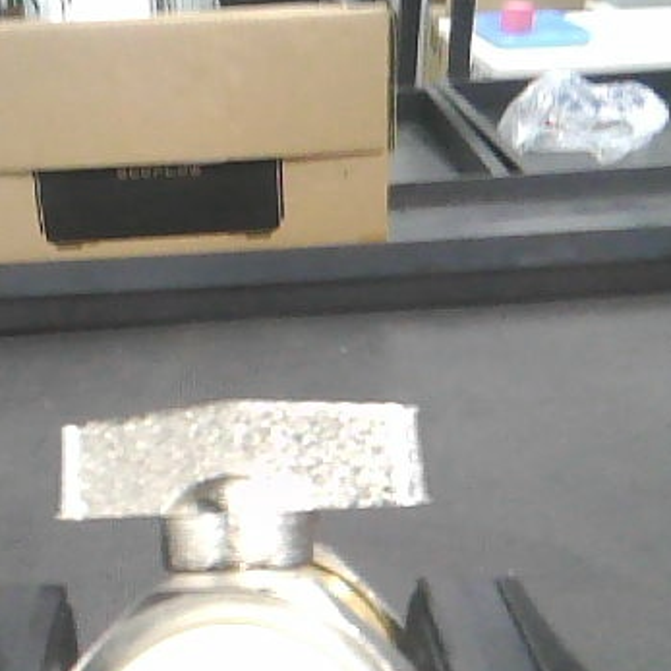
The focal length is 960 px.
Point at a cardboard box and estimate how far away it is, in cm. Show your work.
Position in the image: (231, 130)
Edge pixels: (141, 21), (154, 251)
Span in pixels = sqrt((154 - 141)**2 + (251 - 21)**2) = 230 px
True span ~ 22.1 cm
Depth = focal length * true span / span in pixels = 960 * 22.1 / 230 = 92.2 cm
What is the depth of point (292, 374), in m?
0.899
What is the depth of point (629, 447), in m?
0.780
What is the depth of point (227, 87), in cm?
92.5
